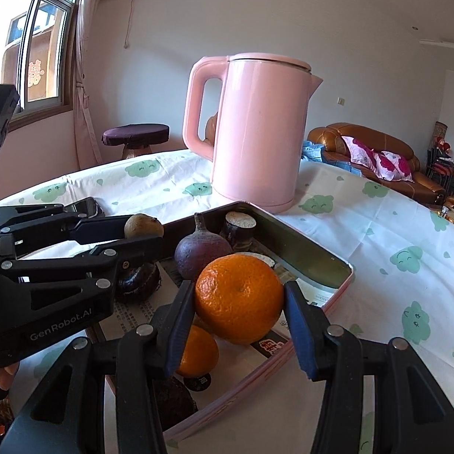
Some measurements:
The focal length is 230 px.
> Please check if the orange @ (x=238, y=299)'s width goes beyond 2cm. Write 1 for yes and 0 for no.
1
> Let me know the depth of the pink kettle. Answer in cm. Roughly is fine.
25cm.
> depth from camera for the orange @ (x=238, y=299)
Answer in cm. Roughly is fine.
10cm.
